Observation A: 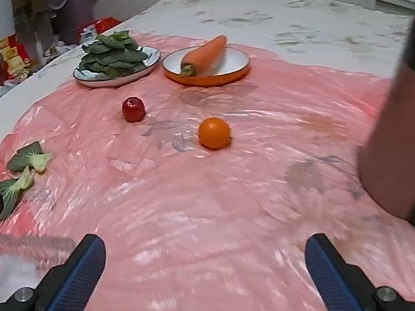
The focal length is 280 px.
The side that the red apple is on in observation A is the left.
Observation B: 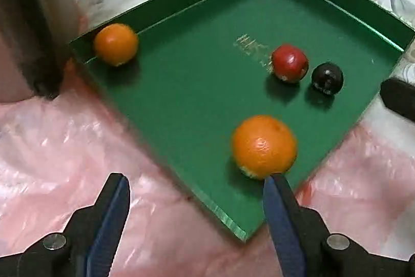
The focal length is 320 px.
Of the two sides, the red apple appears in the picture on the right.
